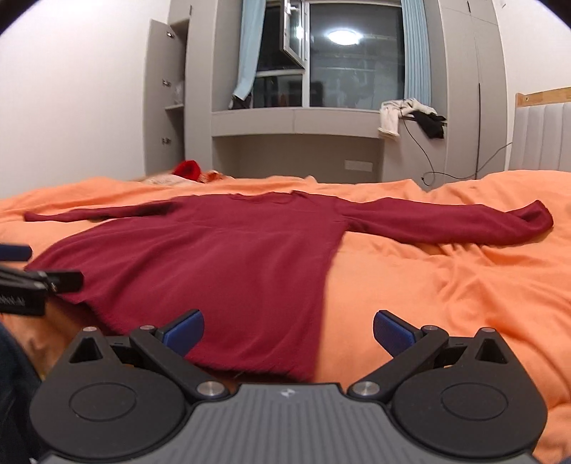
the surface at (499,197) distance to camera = 0.440 metres
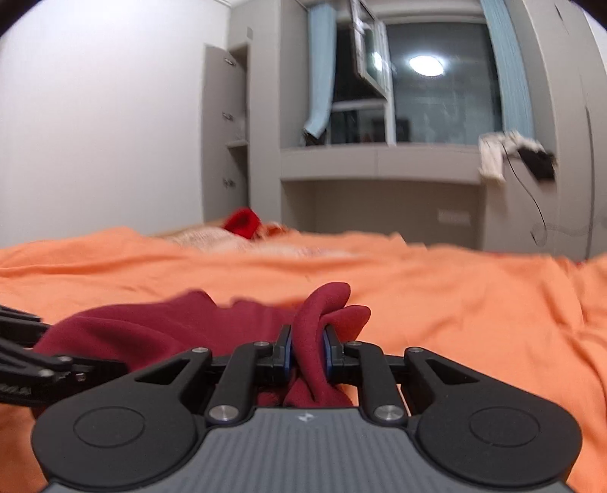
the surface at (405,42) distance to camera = 1.895 metres
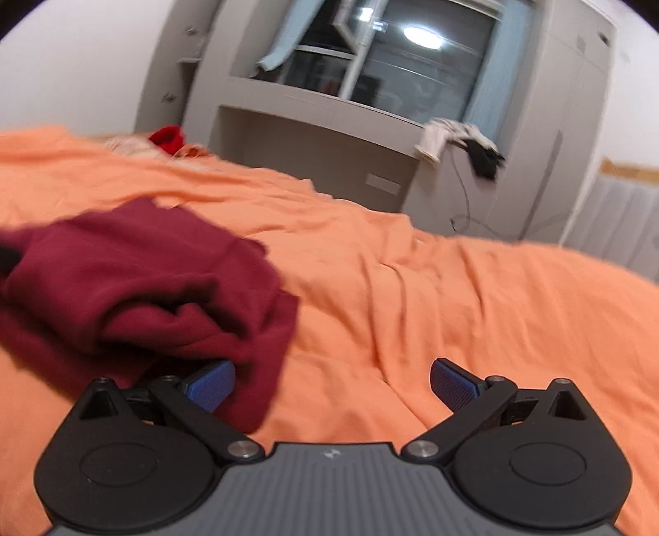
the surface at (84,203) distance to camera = 0.340 metres
